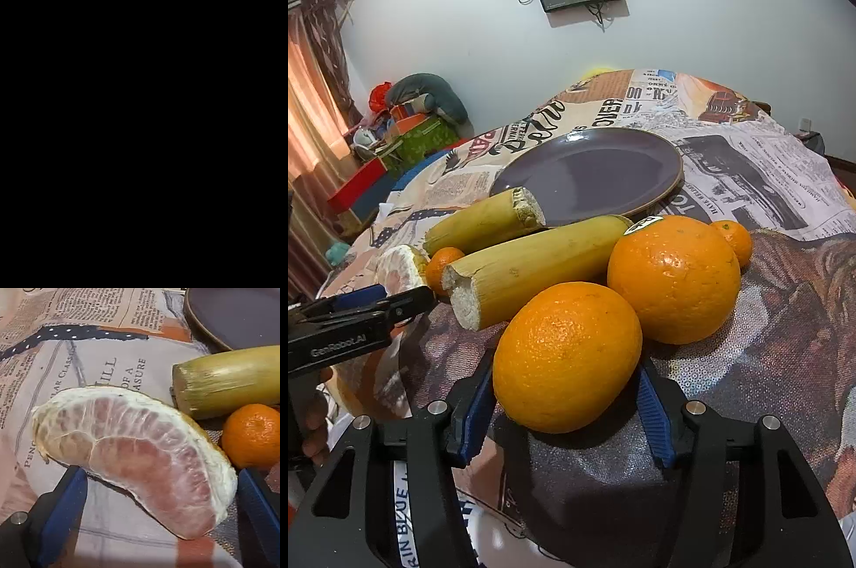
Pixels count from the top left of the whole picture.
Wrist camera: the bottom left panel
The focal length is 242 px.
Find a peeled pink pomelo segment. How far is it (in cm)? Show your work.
Position in the image: (132, 444)
Edges: (115, 485), (164, 404)
Span in pixels = √((164 - 115)² + (485 - 404)²) = 95 px
Actual span ≈ 4.6 cm
Distance from the camera = focal length · actual span / span in pixels = 242 · 4.6 / 95 = 11.7 cm
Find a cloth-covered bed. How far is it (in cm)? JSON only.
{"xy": [84, 319], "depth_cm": 19.6}
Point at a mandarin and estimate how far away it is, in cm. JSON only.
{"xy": [253, 436], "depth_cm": 11.5}
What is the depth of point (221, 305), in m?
0.229
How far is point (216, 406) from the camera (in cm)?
13.0
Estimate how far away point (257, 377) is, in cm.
12.7
